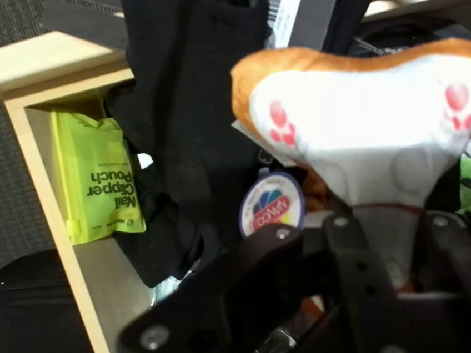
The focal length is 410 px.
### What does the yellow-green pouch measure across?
5.0 centimetres

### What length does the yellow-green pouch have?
9.0 centimetres

